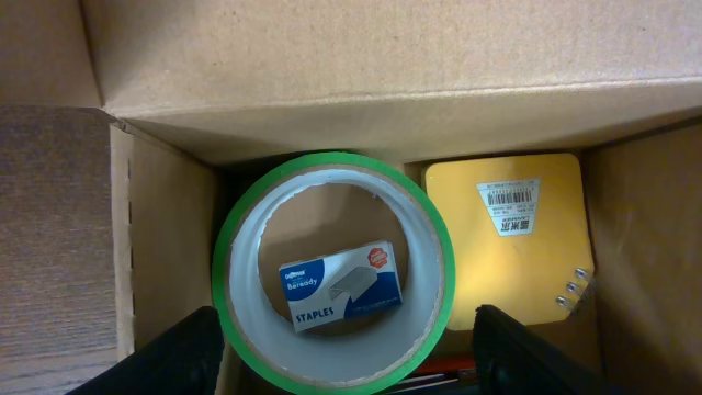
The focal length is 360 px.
Where is the tape roll near [352, 363] relative to my fingertips, in my own frame?
1) right by 0 cm / up by 5 cm / forward by 2 cm
2) right by 0 cm / down by 5 cm / forward by 2 cm
-> 2) right by 0 cm / down by 5 cm / forward by 2 cm
How much up or down, in tool terms, separates the jaws' aim from the cardboard box near [410, 81]?
1) down by 6 cm
2) up by 6 cm
-> 2) up by 6 cm
if the hand moves 4 cm straight ahead, does it still fall short of the cardboard box near [410, 81]
1) Yes
2) No
-> 2) No
